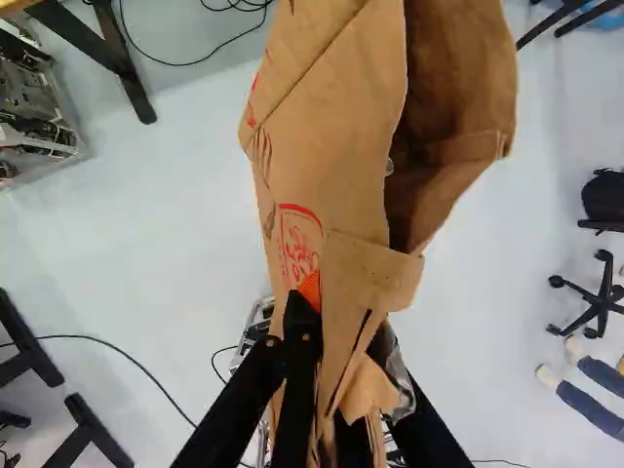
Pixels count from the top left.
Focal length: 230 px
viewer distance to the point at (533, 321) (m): 1.5
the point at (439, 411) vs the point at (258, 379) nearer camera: point at (258, 379)
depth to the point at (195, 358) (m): 1.3
